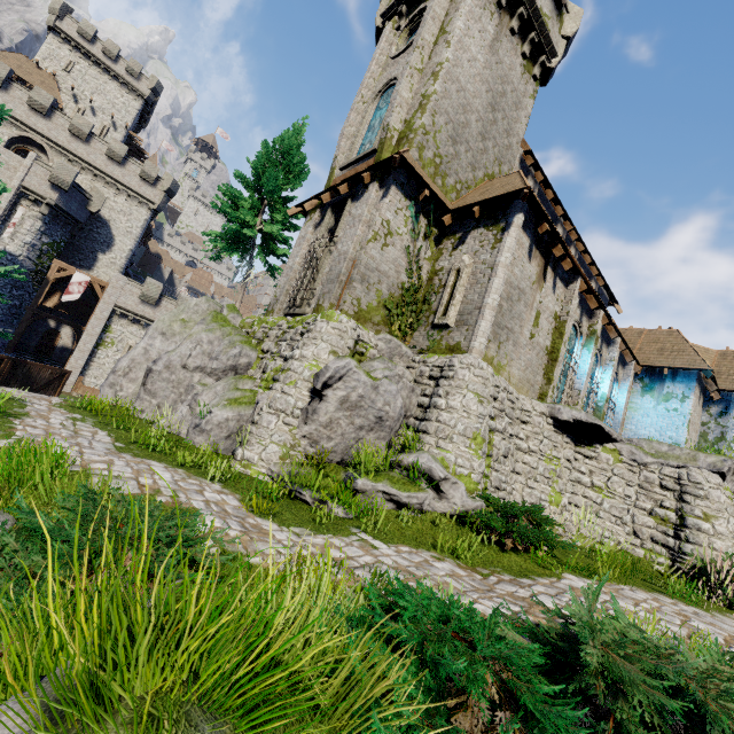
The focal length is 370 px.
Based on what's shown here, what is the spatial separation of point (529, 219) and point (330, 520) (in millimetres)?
11764

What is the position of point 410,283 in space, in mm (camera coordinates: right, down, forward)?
(1588, -3069, 13547)

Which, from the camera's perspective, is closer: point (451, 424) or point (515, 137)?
point (451, 424)

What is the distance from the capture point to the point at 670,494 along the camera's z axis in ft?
38.1

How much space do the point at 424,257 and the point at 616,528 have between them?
1118cm

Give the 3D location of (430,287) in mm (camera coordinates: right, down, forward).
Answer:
(2354, -2947, 13570)

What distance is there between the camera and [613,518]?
1186 cm

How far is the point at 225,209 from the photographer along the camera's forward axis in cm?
1894

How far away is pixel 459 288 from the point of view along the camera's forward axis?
12.5m

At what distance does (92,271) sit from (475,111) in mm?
37675

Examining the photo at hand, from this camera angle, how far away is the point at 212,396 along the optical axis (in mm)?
11328

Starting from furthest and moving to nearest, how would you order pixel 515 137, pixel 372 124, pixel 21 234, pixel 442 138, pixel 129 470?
1. pixel 21 234
2. pixel 515 137
3. pixel 372 124
4. pixel 442 138
5. pixel 129 470

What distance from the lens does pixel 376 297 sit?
1258cm

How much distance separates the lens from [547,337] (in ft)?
47.3

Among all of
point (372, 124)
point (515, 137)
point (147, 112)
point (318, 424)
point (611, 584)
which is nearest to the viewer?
point (611, 584)

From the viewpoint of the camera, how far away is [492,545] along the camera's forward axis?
727 centimetres

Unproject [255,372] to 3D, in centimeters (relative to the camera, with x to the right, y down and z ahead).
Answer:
(-386, 18, 1268)

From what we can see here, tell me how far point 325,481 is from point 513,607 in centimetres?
471

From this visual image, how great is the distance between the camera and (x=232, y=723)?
1857 mm

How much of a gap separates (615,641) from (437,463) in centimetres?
536

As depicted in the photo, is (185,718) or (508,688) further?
(508,688)

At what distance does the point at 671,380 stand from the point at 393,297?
17439 mm

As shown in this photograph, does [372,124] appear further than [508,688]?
Yes
